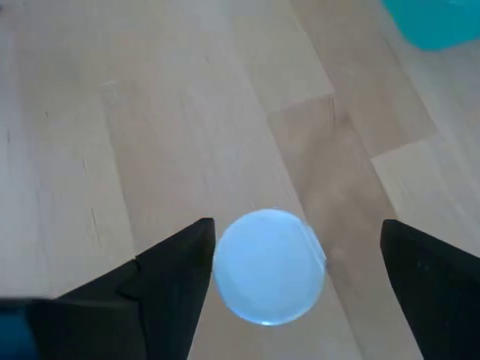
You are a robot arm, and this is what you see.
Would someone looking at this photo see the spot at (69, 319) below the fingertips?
Yes.
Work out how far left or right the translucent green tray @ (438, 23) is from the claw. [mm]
85 mm to the right or so.
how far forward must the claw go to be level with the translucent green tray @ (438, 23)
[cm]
10.9 cm.
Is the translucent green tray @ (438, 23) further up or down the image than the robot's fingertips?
In the image, the translucent green tray @ (438, 23) appears further up.
